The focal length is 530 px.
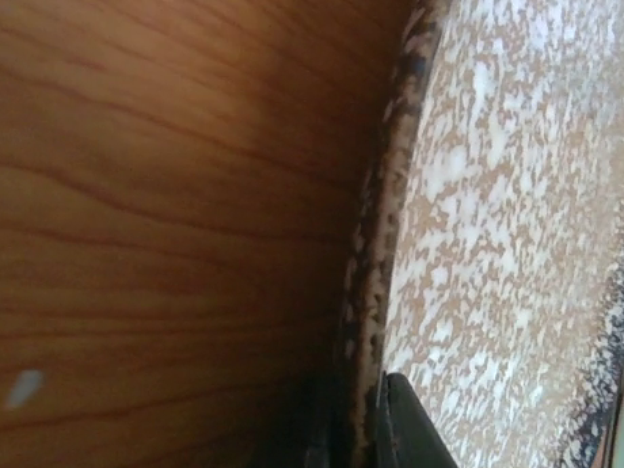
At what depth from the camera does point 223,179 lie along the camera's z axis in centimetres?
7.3

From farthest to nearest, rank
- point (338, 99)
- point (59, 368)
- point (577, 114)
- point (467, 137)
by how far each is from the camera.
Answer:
point (577, 114) > point (467, 137) > point (338, 99) > point (59, 368)

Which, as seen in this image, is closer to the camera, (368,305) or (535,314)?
(368,305)

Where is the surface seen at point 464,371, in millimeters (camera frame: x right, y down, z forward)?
(40, 36, 138)

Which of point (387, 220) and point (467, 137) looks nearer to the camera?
point (387, 220)

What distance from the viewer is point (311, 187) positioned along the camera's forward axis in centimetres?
8.7

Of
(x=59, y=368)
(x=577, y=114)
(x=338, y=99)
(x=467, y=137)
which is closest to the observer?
(x=59, y=368)

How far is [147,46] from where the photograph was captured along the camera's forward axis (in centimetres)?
6.1

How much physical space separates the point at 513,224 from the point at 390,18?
0.07 meters

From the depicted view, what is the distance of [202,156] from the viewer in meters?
0.07

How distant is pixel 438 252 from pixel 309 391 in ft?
0.15

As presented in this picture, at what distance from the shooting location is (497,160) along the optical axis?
12.7 centimetres

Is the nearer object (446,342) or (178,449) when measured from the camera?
(178,449)

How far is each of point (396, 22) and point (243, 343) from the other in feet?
0.21

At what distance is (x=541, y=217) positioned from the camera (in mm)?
160

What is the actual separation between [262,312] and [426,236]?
4.1cm

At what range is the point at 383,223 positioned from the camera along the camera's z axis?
0.236 feet

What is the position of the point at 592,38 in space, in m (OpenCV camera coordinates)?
(0.088, -0.061, 0.158)

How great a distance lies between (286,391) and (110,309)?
3.9cm

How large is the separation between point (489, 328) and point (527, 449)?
3.24 inches

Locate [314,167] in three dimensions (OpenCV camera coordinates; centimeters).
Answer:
(0.0, -1.1, 8.6)

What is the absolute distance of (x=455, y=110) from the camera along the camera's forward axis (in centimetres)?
10.6

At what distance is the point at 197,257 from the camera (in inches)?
2.84
